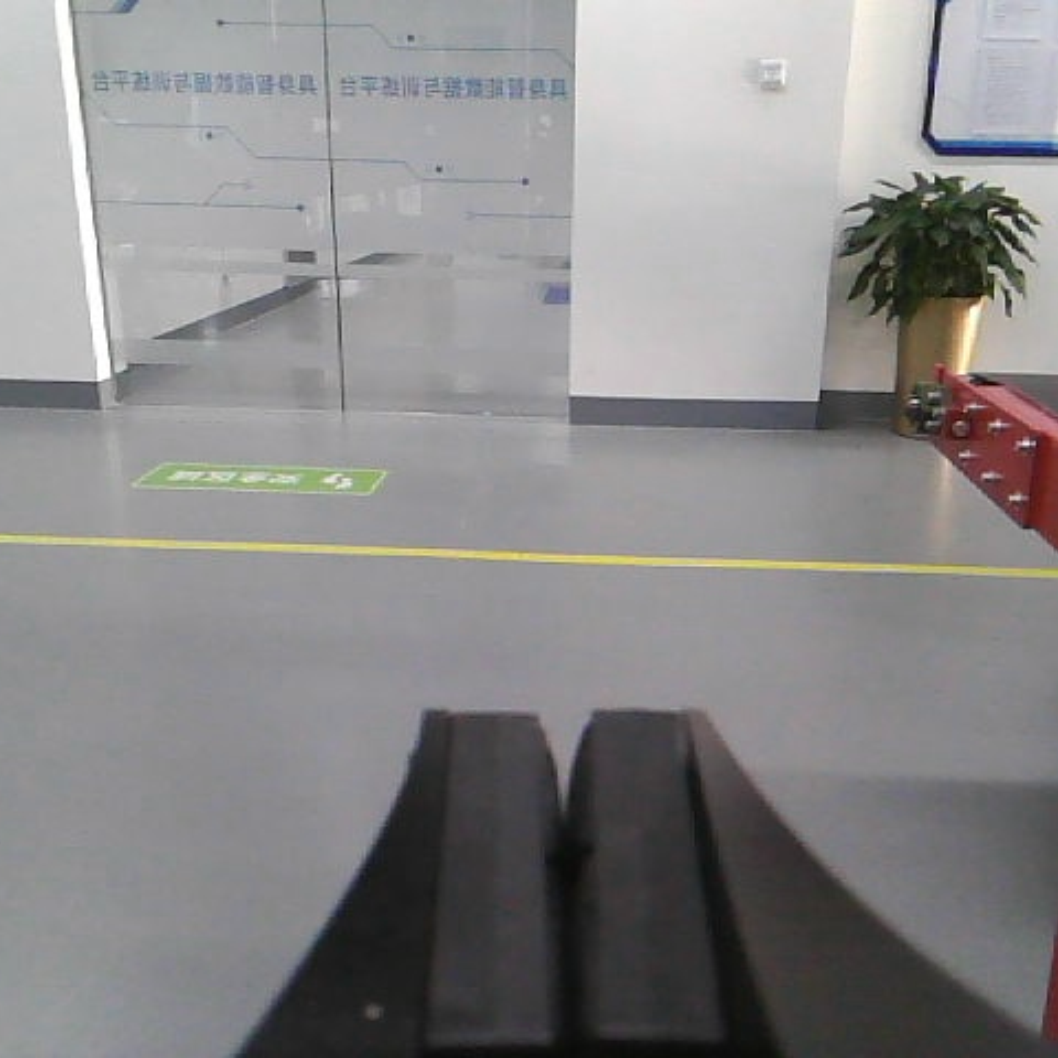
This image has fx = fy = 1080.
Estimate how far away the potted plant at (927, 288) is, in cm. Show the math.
Actual span ≈ 56.9 cm
Edge pixels: (856, 224), (976, 331)
Apparent span = √((976 − 856)² + (331 − 224)²) = 161 px
Distance from the camera = focal length × actual span / apparent span = 1080 × 56.9 / 161 = 381.7 cm
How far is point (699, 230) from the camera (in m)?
3.848
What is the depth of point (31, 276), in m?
4.059
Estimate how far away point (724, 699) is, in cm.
204.5
